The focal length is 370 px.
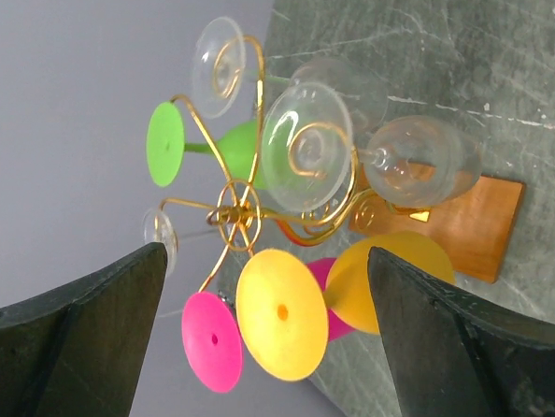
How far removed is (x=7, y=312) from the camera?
0.080 meters

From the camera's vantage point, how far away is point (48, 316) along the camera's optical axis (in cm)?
7.6

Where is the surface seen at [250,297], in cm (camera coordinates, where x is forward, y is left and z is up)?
(23.2, 1.7, -5.6)

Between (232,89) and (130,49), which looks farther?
(130,49)

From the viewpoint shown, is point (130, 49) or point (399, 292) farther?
point (130, 49)

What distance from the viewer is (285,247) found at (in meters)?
0.704

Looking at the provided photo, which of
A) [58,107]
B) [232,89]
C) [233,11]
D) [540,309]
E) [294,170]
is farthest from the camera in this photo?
[233,11]

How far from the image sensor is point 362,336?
58.4 cm

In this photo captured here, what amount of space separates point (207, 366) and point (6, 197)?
454 mm

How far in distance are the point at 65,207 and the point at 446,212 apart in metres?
0.578

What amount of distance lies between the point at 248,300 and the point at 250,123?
0.213m

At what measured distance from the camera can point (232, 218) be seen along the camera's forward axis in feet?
0.907

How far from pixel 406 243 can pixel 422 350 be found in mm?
207

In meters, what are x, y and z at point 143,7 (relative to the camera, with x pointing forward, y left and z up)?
(0.564, 0.211, 0.317)

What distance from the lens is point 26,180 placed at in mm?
543

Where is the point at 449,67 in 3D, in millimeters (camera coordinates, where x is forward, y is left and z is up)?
(471, -222, 181)

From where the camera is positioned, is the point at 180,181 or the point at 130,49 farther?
the point at 180,181

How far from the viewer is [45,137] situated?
0.540 m

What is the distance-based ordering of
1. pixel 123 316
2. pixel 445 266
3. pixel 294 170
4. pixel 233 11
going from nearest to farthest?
pixel 123 316 < pixel 294 170 < pixel 445 266 < pixel 233 11

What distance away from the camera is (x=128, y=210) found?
2.198 ft

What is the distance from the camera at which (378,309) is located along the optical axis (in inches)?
5.34

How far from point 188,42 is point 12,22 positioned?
257 mm

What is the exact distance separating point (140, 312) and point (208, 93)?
7.59 inches
